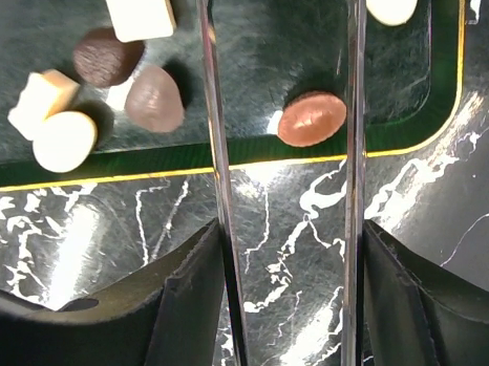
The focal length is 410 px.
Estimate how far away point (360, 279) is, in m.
0.137
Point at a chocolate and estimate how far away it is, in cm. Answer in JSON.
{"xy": [106, 62], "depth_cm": 20.6}
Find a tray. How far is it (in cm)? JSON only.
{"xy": [281, 28], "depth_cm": 21.0}
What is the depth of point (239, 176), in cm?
25.2
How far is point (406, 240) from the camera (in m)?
0.265
